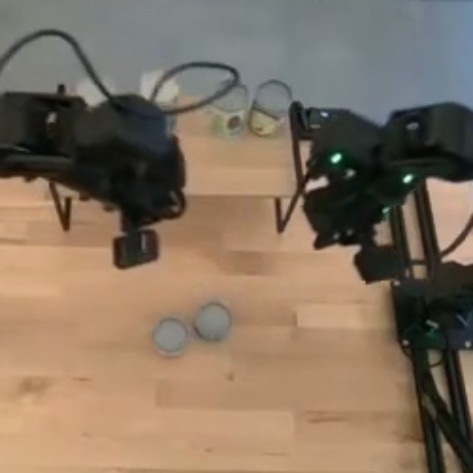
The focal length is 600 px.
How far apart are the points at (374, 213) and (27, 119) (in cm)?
42.5
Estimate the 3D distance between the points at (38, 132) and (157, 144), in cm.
11.2
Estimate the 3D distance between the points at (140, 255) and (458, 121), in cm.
35.5
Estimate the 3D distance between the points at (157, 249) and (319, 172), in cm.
26.3
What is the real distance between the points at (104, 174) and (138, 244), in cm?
8.4
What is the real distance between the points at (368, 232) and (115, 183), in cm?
33.3
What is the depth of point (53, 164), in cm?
56.5
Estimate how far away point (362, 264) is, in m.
0.72
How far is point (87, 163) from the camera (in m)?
0.61
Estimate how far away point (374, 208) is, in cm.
71.1
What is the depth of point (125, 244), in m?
0.66
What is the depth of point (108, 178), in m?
0.63
